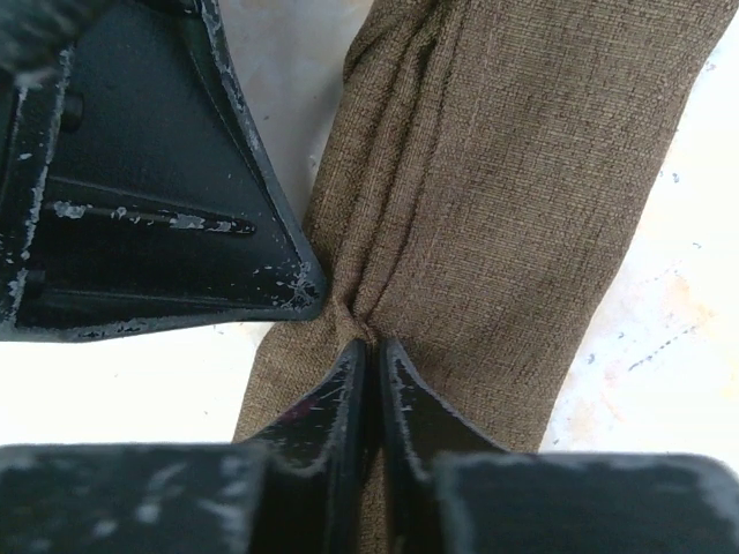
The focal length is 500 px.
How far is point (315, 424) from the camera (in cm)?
8.4
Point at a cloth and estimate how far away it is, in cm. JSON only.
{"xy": [514, 97], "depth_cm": 14.0}
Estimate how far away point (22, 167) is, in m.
0.069
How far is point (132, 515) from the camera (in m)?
0.031
